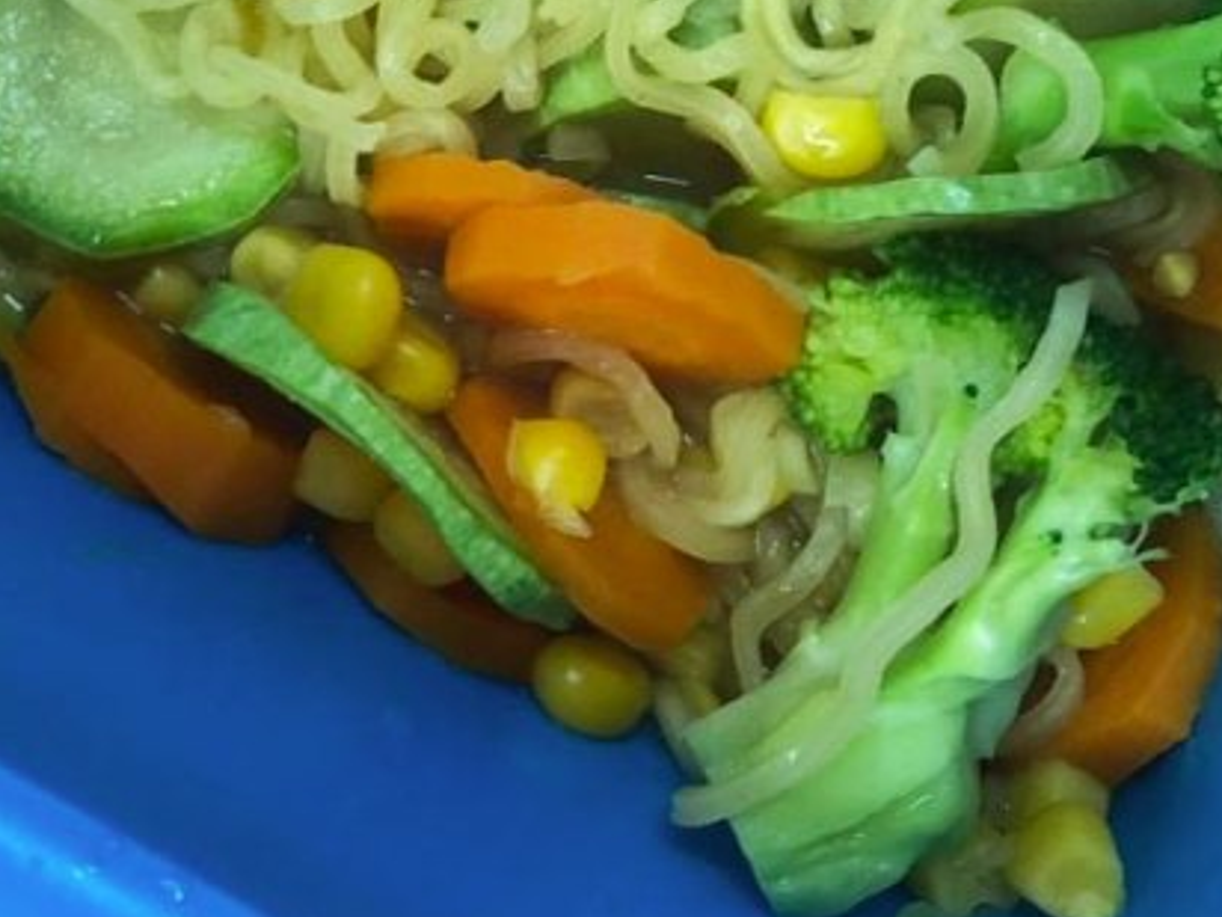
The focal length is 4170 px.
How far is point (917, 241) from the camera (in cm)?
34.9
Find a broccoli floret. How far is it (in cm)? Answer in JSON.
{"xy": [909, 550], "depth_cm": 34.5}
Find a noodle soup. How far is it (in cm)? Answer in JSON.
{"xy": [677, 102], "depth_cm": 35.9}
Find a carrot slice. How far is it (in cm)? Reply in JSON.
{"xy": [624, 289], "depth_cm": 34.8}
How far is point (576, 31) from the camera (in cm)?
36.1
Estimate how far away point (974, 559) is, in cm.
34.2
